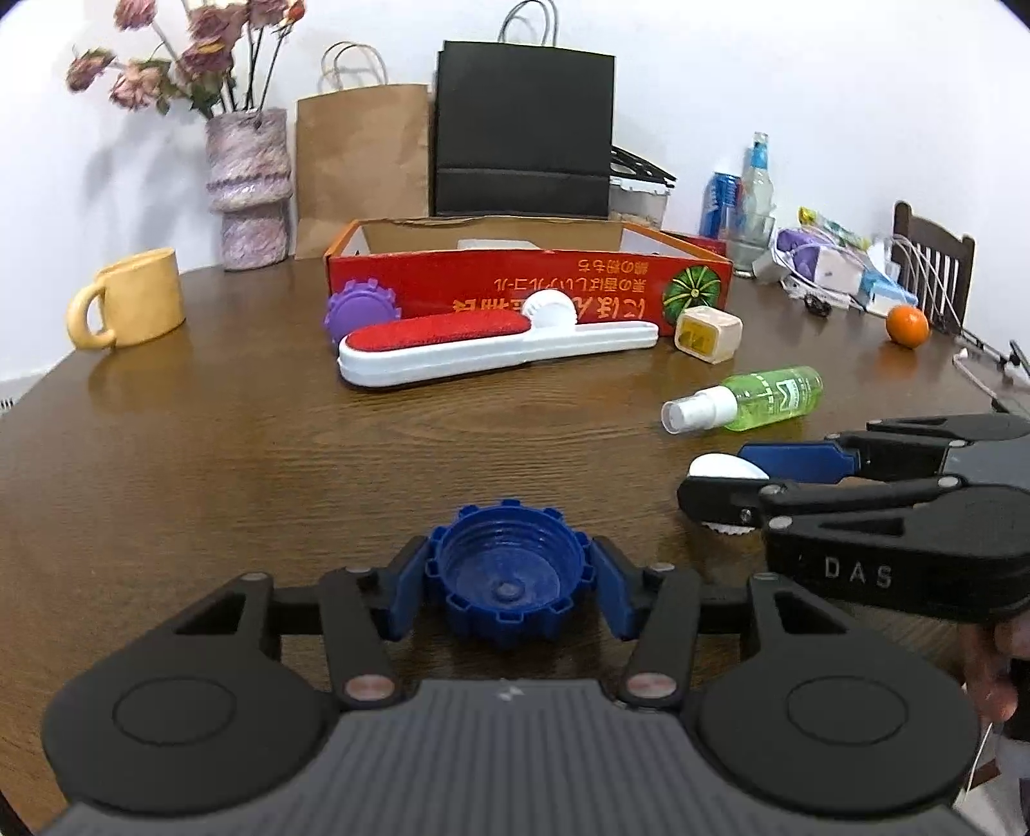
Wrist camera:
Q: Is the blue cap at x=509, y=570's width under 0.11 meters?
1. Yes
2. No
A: 1
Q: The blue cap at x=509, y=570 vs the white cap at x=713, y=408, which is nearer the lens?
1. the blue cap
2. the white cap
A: 1
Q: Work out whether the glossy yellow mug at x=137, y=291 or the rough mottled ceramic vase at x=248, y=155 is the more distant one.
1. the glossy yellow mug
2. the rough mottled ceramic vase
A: 2
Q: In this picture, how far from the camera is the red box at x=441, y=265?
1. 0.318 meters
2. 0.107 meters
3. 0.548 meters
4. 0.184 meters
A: 1
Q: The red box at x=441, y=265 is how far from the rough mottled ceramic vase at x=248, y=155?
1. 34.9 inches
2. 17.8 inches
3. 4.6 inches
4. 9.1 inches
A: 2
